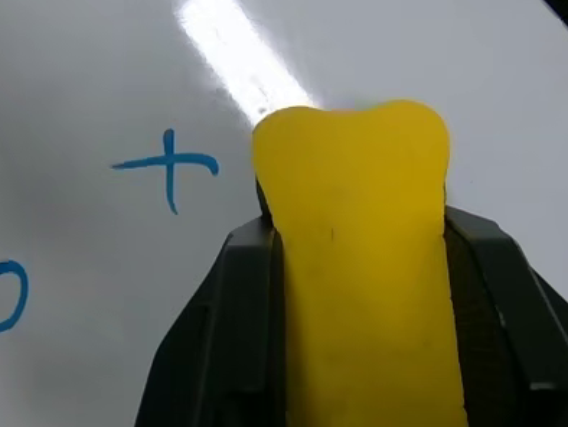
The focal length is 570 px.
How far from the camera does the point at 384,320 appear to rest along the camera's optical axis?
0.09m

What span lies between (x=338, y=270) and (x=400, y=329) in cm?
1.3

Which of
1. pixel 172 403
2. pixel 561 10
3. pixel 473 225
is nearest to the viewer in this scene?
pixel 172 403

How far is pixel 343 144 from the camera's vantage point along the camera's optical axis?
0.10 metres

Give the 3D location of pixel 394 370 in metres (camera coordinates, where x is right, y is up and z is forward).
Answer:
(0.016, -0.023, 0.083)

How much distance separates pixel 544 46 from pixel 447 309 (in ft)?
0.24

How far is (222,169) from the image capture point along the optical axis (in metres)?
0.13

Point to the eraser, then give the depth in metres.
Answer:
(359, 310), 0.087 metres

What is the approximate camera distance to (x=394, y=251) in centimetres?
9.0

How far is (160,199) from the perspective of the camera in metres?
0.13

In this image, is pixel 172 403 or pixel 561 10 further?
pixel 561 10

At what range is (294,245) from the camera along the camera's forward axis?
0.297ft

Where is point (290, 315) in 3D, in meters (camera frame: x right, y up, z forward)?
(0.001, -0.015, 0.086)

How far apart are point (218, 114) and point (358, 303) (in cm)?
6.2

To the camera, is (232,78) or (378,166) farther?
(232,78)

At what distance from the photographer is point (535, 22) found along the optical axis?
4.96 inches

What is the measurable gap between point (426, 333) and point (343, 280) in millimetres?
14

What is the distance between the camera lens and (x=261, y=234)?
3.57 inches
